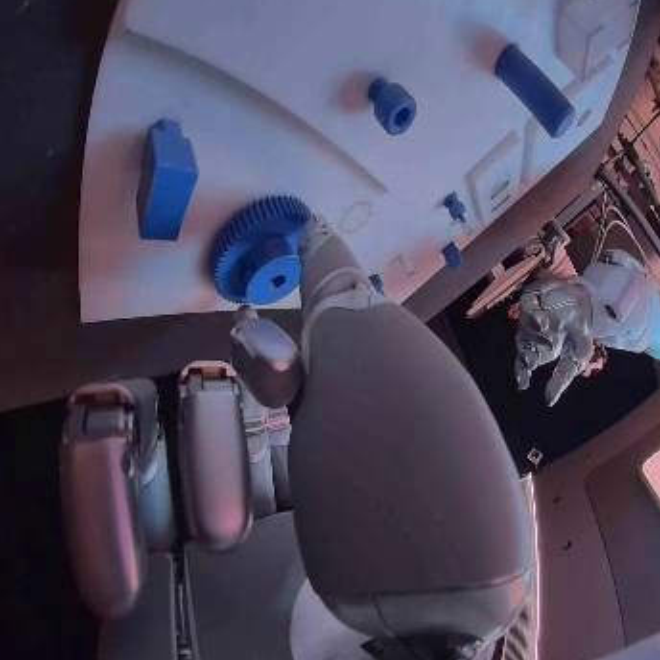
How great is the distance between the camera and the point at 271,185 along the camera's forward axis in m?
0.11

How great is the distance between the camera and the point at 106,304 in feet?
0.32

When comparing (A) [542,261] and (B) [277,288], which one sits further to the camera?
(A) [542,261]

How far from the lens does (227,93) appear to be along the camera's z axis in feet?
0.22

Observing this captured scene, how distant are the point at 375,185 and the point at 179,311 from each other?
0.13 m

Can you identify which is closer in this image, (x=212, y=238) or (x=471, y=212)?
(x=212, y=238)

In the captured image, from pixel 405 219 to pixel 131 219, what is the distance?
18.1 cm

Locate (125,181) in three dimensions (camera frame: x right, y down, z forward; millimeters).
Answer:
(-69, -43, 68)

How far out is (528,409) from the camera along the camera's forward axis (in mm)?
2090

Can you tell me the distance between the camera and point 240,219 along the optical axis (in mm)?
107

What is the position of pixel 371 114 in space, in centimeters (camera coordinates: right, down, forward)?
(1.6, -6.6, 8.7)

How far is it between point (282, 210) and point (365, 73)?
59 millimetres

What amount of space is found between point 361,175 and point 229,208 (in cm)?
7.0

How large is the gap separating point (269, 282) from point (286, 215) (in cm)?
3.1

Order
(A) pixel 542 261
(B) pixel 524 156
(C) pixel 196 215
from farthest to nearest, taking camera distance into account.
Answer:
(A) pixel 542 261 > (B) pixel 524 156 > (C) pixel 196 215

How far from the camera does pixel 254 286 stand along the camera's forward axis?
4.96 inches

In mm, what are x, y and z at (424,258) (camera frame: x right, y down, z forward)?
(110, -68, 288)

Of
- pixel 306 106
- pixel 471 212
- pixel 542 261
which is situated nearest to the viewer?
pixel 306 106

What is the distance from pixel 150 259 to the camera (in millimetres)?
99

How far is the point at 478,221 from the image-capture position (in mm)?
276

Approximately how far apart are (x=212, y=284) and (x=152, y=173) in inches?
3.50

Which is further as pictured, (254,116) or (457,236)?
(457,236)

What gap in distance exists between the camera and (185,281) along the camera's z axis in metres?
0.12
